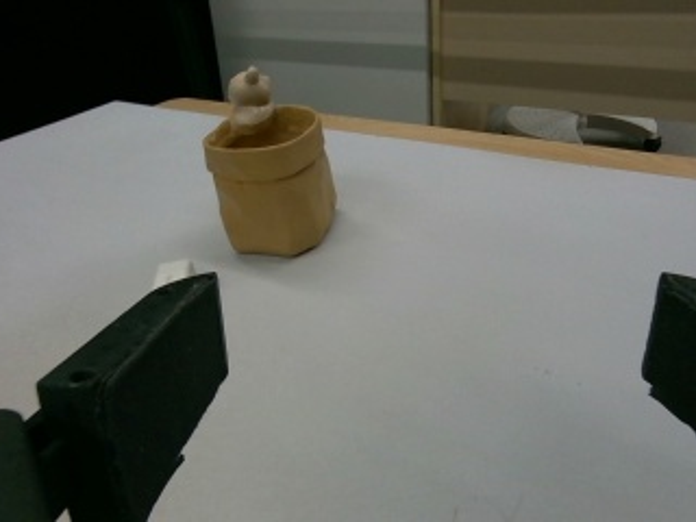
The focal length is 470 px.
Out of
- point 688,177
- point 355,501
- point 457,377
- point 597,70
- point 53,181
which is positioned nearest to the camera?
point 355,501

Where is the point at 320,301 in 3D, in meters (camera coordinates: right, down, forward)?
(-0.015, 0.023, 0.269)

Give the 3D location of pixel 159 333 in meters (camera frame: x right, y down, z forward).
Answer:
(-0.028, 0.011, 0.073)

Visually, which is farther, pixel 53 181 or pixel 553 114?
pixel 553 114

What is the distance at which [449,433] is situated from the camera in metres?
0.190

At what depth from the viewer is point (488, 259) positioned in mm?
284

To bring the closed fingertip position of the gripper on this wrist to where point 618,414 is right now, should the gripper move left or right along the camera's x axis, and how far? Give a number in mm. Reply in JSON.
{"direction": "right", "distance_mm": 94}

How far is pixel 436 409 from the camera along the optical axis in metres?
0.200

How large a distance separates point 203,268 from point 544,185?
0.256m

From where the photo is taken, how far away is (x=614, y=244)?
0.282m

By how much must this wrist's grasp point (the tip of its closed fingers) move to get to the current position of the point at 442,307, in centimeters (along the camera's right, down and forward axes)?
(3.3, 1.7, 14.2)

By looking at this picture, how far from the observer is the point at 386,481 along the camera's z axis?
0.580 ft

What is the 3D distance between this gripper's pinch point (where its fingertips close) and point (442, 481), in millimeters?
99

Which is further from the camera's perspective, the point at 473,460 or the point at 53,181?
the point at 53,181

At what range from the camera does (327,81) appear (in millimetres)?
1634

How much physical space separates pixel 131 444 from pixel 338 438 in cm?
13.9

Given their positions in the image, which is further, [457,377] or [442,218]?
[442,218]

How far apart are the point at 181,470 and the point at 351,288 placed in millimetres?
127

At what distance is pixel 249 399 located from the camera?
217 mm

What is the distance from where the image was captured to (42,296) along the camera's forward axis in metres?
0.300

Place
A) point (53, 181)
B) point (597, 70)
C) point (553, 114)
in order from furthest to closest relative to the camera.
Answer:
point (553, 114)
point (597, 70)
point (53, 181)

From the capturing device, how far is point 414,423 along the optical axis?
196 mm

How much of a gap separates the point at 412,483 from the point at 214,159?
0.651 feet

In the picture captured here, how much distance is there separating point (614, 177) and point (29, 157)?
55.5cm

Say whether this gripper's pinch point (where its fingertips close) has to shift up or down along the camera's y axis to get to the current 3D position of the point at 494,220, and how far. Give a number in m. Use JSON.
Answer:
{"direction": "up", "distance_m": 0.036}

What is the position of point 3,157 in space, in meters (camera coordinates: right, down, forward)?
(-0.351, -0.106, 0.514)

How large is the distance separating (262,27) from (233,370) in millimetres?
1678
